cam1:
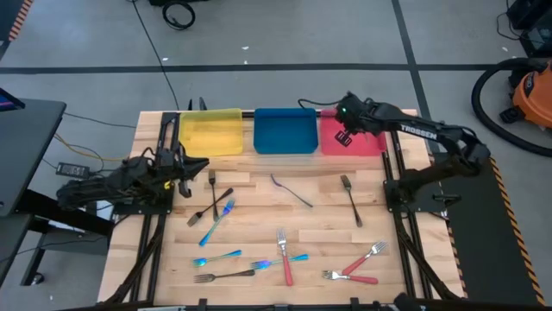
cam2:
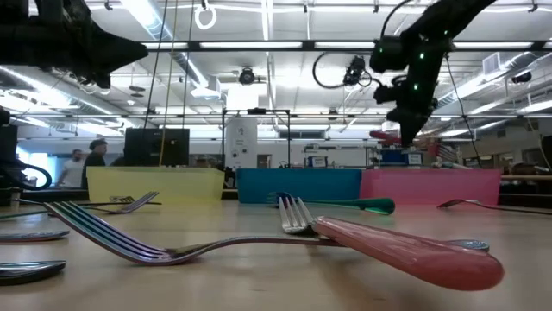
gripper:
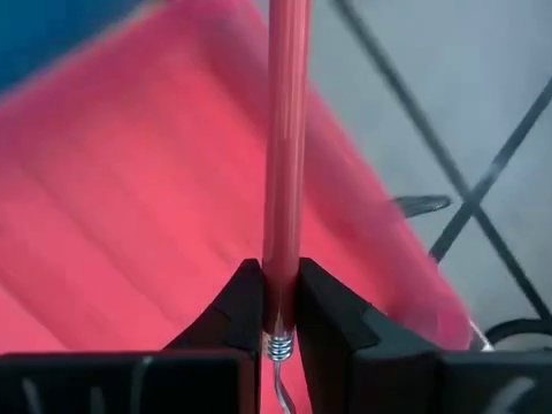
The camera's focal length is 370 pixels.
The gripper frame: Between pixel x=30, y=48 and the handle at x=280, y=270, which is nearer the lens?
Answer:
the handle at x=280, y=270
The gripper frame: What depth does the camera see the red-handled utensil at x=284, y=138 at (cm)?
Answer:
~9.0 cm
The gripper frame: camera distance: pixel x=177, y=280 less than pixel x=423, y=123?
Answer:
yes
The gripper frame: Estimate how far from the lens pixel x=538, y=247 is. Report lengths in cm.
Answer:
~177.4 cm
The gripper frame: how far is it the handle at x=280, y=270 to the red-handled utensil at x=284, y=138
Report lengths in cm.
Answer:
~3.3 cm
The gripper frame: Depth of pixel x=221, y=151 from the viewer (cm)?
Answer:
~23.6 cm
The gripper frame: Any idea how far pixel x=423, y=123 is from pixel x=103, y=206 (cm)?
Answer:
~136.4 cm
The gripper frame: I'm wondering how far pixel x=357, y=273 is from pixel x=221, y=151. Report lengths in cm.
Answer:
~13.6 cm
